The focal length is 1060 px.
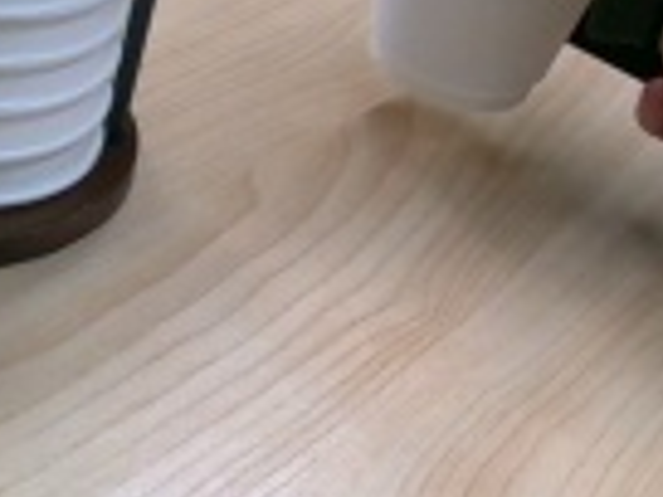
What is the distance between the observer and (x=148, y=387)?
264mm

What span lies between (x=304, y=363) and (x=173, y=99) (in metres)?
0.12

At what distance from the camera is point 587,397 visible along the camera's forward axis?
0.30 metres

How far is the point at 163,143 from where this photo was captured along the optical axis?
0.34 m

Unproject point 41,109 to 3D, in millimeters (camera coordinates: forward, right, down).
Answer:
(268, -74, -36)

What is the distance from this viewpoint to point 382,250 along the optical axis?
1.072ft

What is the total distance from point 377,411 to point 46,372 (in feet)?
0.27

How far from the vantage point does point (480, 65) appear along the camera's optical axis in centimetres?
32.4

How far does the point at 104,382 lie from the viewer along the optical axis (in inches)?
10.29

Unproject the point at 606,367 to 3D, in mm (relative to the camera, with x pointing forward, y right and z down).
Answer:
(310, 80, 34)

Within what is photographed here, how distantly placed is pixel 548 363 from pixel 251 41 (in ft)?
0.59

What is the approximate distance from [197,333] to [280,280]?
0.114 ft

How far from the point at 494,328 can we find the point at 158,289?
0.10 m

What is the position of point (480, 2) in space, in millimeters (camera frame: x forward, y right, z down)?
(309, 44, -73)

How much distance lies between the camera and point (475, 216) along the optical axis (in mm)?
354

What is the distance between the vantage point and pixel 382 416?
0.28m

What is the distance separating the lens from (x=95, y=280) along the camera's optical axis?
0.945 feet
